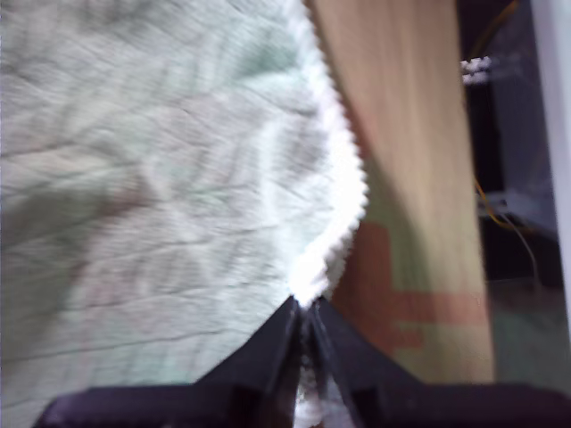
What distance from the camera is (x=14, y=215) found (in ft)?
0.60

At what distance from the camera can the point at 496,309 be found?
846mm

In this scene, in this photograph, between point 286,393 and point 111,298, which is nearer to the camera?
point 286,393

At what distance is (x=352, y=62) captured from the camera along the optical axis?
16.5cm

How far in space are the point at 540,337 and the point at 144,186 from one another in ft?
3.01

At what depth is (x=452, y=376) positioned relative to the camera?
16.6cm

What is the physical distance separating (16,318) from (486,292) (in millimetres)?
219

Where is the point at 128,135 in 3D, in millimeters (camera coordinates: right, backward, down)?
(-70, -174, -36)

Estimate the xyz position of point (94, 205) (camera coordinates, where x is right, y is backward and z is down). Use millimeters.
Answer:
(-88, -180, -6)

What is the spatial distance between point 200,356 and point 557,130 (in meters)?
0.17

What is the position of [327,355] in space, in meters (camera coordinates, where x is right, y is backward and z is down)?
(0.009, -0.096, 0.032)

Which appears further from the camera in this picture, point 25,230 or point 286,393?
point 25,230

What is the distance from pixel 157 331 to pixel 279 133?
0.10m

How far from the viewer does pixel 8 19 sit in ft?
0.58

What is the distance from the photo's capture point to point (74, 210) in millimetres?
182

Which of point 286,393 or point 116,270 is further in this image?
point 116,270

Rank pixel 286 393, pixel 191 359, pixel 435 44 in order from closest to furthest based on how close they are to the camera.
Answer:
pixel 286 393 < pixel 435 44 < pixel 191 359

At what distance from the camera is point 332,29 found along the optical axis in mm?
165

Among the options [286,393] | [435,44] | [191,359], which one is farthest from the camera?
[191,359]

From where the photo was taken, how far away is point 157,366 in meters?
0.19

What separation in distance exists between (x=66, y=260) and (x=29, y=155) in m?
0.05

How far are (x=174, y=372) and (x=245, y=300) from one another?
0.171ft

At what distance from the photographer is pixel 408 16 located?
0.521 ft
